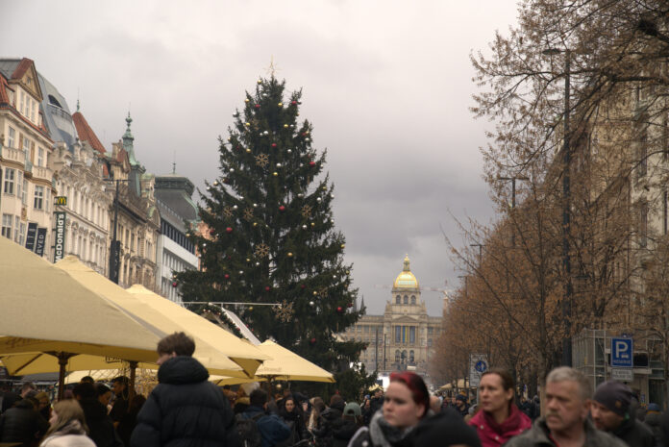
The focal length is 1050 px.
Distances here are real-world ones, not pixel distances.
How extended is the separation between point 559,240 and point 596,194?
6.21 m

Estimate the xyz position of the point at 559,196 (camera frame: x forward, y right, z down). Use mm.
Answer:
(23562, 5071, -605)

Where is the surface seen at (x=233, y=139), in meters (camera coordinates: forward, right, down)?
(41.72, -4.04, -3.33)

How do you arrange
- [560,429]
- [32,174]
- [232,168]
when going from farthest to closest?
[32,174] → [232,168] → [560,429]

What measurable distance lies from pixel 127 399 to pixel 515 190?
17.8m

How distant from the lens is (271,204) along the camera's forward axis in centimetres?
4131

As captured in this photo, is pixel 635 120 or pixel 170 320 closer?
pixel 170 320

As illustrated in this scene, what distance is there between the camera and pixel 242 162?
4178 cm

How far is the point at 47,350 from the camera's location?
10695 millimetres

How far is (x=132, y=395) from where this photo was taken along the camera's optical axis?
42.7ft

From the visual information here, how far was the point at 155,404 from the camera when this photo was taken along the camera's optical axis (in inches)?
291

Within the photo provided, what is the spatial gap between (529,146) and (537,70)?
1.75 meters

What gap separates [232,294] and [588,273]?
15038mm

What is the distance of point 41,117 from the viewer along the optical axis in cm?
6894

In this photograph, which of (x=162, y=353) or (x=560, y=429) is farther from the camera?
(x=162, y=353)

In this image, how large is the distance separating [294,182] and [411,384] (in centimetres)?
3673

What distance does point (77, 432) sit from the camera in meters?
7.32

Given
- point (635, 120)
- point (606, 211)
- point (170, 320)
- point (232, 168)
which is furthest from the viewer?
point (232, 168)

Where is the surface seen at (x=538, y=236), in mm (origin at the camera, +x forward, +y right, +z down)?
(29375, 5729, 377)

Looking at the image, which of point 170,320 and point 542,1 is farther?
point 542,1

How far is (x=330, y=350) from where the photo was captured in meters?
39.8

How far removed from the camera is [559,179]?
1886 centimetres

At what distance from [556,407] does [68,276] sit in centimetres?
483
